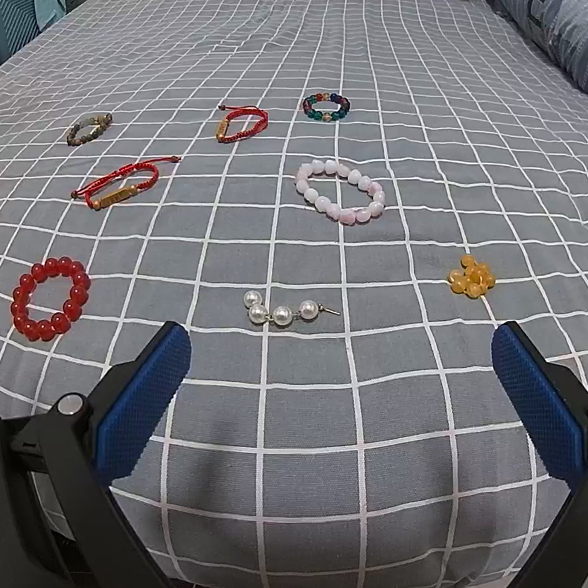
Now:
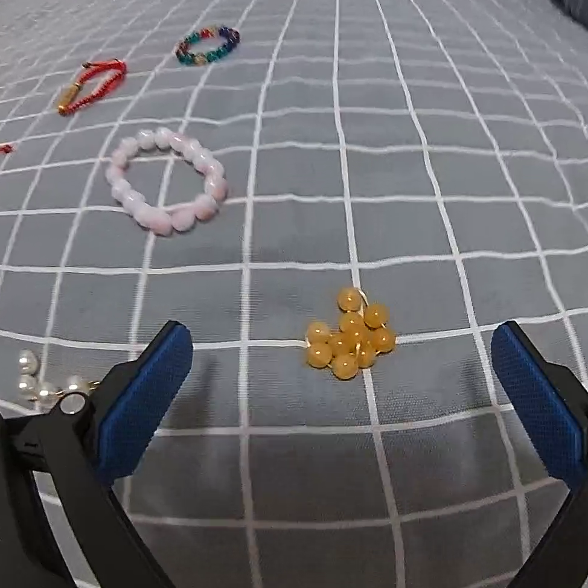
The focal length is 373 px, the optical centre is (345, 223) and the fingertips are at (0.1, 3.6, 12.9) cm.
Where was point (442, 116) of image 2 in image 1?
[498, 166]
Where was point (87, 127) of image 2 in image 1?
[256, 154]
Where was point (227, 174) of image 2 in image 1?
[381, 192]
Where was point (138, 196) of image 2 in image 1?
[327, 200]
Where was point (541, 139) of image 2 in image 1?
[559, 181]
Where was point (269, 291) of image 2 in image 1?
[421, 256]
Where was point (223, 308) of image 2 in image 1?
[398, 264]
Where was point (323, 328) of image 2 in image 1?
[458, 273]
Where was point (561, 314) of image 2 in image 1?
[580, 274]
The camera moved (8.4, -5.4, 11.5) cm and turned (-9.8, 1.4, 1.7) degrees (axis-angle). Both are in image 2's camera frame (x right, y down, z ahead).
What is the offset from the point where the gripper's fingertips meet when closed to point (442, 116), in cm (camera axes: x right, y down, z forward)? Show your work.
Same point in image 1: (498, 166)
Lens distortion: too large to triangulate
Estimated depth ≈ 23.8 cm
Right of the camera ≈ 6.5 cm
Down from the camera ≈ -7.3 cm
From the fingertips = (right, down, depth) - fingertips = (6.5, -7.3, 23.8) - (0.1, 3.6, 12.9) = (6.4, -10.9, 10.9) cm
Is that point where the fingertips would close? no
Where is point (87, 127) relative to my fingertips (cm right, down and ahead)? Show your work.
Same point in image 1: (256, 154)
Lens distortion: too large to triangulate
Estimated depth ≈ 21.0 cm
Right of the camera ≈ -18.2 cm
Down from the camera ≈ -6.8 cm
From the fingertips = (right, down, depth) - fingertips = (-18.2, -6.8, 21.0) - (0.1, 3.6, 12.9) = (-18.3, -10.4, 8.1) cm
Is that point where the fingertips would close? no
